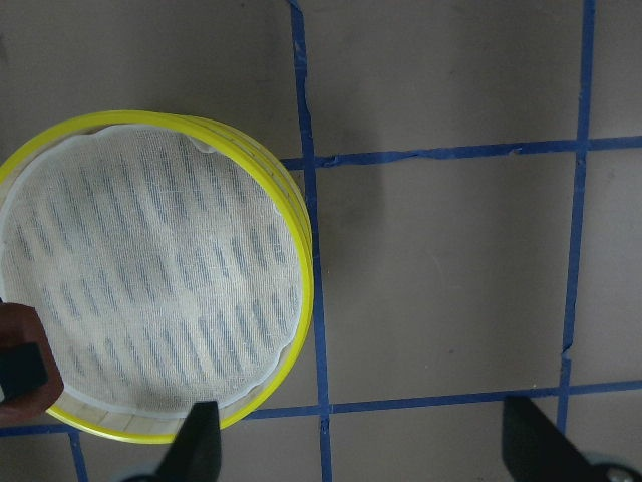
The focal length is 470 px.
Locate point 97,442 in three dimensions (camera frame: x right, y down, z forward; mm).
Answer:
(-219, 196, 453)

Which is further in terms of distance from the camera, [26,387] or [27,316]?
[27,316]

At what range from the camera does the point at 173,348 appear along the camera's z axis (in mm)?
337

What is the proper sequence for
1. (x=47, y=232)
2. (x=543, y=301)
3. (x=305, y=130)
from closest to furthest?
(x=47, y=232)
(x=305, y=130)
(x=543, y=301)

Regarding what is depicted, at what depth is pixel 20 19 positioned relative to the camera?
1.177 feet

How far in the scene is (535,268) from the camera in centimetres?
42.0

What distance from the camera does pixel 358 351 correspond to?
43.4cm

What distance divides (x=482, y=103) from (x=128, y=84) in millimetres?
286

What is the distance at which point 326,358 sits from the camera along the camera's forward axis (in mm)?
435

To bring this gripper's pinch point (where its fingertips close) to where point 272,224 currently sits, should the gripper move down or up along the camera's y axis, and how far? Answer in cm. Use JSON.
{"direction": "up", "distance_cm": 6.9}

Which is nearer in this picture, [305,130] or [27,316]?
[27,316]

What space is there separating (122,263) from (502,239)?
1.018 feet

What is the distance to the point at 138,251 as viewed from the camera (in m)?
0.323

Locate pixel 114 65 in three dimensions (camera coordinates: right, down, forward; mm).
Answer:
(-165, -139, 369)

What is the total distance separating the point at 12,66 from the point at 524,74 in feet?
1.345

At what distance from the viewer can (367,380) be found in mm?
442

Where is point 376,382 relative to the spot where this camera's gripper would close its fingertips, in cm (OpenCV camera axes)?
(3.9, 7.6, 28.2)

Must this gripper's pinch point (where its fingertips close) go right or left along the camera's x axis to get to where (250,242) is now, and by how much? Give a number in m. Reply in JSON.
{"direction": "left", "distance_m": 0.062}

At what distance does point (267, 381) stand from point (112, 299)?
4.84 inches

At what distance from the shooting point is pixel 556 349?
0.440 metres

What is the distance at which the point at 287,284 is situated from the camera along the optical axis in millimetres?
323

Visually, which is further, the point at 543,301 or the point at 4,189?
the point at 543,301

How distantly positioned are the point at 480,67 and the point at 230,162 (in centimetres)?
22.1

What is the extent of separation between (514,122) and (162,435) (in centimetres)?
36.2

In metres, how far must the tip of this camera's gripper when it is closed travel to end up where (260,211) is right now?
0.178

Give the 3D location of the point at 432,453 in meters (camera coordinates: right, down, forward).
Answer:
(0.109, 0.211, 0.464)

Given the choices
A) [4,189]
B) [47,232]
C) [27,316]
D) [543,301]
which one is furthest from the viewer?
[543,301]
